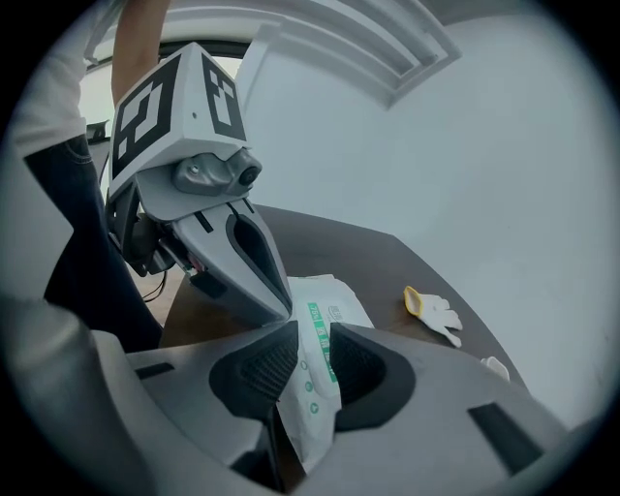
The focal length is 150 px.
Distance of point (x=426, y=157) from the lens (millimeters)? Roughly 593 mm.
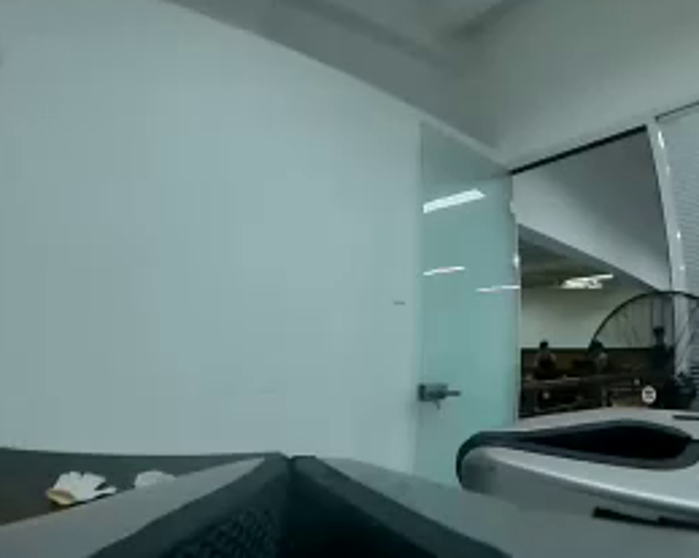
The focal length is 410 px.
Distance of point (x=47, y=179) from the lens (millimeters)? Roughly 1171 mm.
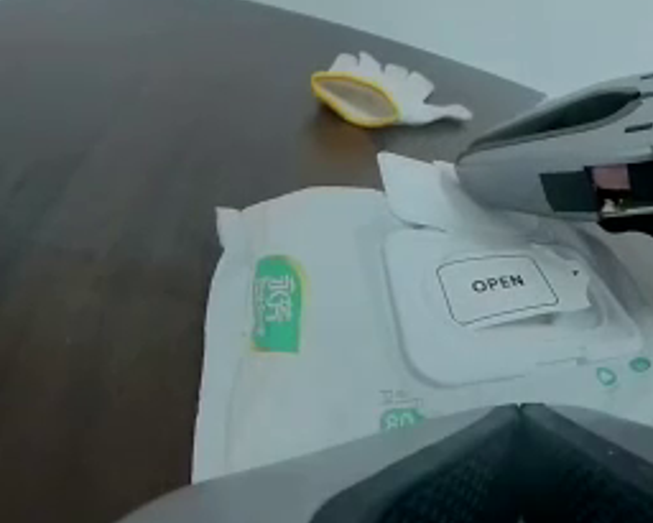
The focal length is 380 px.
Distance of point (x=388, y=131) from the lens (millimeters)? Roughly 323 mm.
